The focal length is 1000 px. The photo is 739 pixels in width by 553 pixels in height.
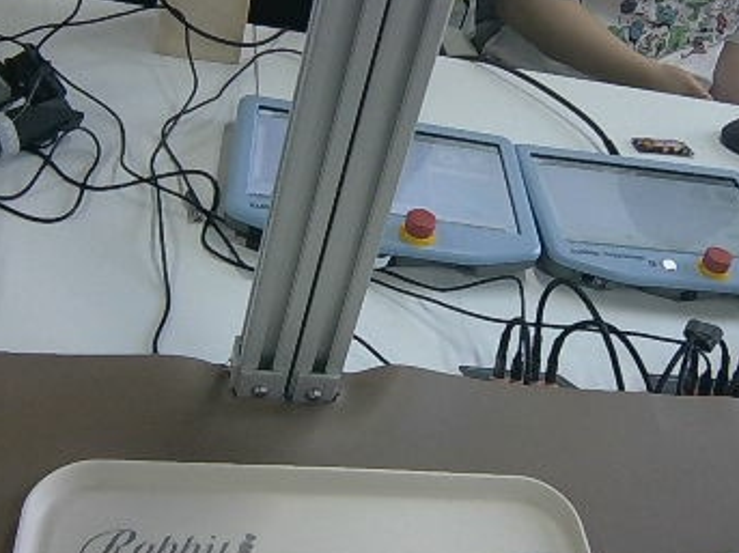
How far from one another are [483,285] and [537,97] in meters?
0.432

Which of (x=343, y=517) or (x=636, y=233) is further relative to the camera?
(x=636, y=233)

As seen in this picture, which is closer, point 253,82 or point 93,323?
point 93,323

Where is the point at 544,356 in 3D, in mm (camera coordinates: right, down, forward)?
(148, 68, 842)

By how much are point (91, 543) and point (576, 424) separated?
31.4 centimetres

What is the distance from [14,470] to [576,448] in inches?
13.26

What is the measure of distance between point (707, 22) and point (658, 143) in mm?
488

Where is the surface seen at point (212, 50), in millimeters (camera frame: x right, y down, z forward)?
(-177, -257, 1151)

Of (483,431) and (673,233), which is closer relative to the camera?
(483,431)

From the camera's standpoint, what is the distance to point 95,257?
86.3cm

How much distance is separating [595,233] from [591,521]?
45.5 cm

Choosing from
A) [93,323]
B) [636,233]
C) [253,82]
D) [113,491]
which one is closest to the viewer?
[113,491]

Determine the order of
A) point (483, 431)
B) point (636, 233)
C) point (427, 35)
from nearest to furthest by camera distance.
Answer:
point (427, 35) → point (483, 431) → point (636, 233)

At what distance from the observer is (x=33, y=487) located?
1.800 ft

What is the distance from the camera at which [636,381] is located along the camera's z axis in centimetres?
84.6

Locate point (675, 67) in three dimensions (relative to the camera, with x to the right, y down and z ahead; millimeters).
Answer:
(477, -326, 1516)

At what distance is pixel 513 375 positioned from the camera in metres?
0.799

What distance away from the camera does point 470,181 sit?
102.5 centimetres

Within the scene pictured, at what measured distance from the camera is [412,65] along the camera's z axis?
493 mm

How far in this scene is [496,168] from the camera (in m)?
1.056

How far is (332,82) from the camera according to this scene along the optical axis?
49.7 centimetres

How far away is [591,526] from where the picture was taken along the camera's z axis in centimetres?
60.6

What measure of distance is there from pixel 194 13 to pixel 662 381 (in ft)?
2.146
